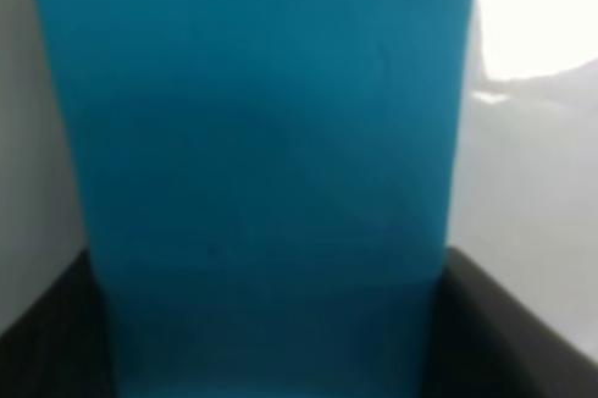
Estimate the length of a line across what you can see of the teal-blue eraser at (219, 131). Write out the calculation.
True size ≈ 4.9 cm
Edges: (67, 131), (457, 131)
Apparent size = 457 - 67 = 390 px
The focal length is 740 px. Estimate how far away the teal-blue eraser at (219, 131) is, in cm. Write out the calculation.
Depth = focal length · true size / apparent size = 740 · 4.9 / 390 = 9.3 cm
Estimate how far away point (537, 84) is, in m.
0.114
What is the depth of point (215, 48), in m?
0.091
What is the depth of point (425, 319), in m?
0.104
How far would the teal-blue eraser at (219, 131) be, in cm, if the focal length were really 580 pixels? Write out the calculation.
Depth = focal length · true size / apparent size = 580 · 4.9 / 390 = 7.3 cm
